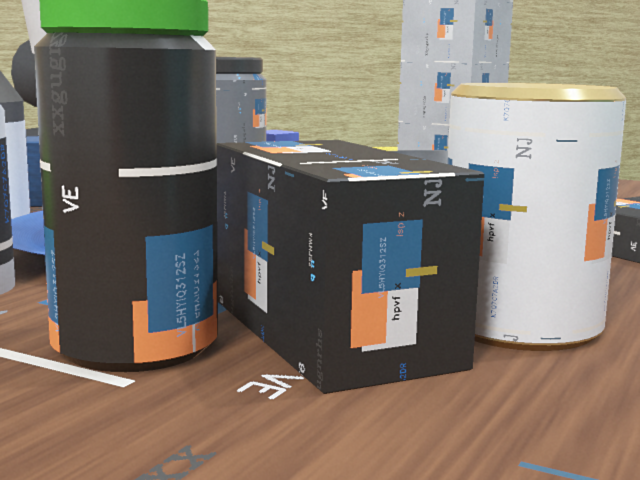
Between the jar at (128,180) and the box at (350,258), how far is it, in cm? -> 8.5 cm
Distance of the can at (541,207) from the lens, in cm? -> 34.2 cm
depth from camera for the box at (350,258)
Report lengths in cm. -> 30.2 cm
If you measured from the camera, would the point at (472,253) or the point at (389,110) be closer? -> the point at (472,253)
